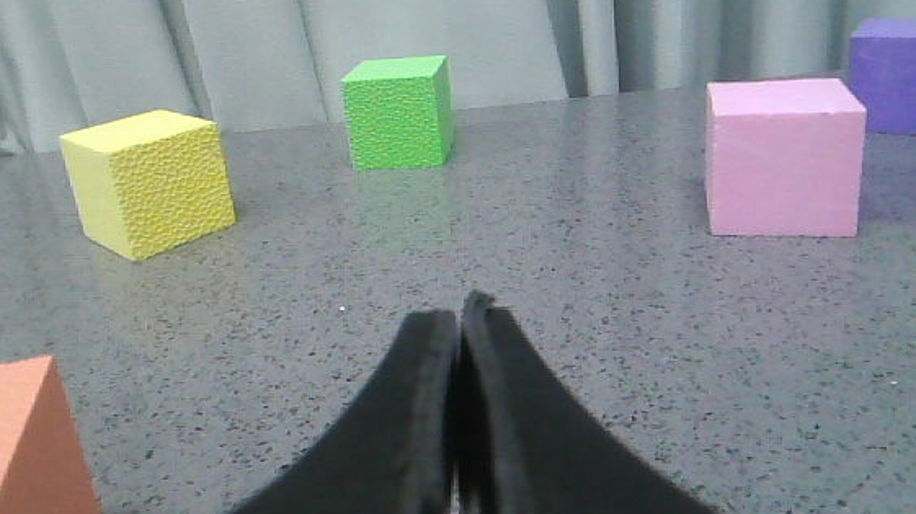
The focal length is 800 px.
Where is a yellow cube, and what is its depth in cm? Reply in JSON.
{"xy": [147, 181], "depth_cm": 41.0}
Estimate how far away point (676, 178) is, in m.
0.454
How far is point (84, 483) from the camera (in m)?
0.215
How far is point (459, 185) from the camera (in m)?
0.476
